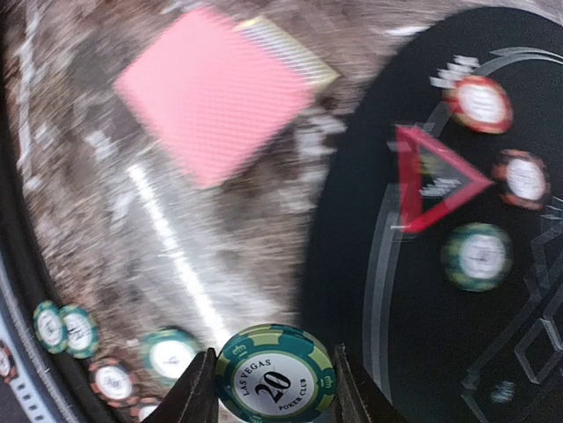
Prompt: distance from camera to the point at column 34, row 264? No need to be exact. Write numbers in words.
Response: Eighteen centimetres.

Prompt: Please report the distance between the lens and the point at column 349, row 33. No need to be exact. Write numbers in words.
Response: Seventeen centimetres.

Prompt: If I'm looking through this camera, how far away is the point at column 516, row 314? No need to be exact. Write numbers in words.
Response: Fifteen centimetres.

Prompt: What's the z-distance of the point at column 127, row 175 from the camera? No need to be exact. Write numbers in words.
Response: Eighteen centimetres.

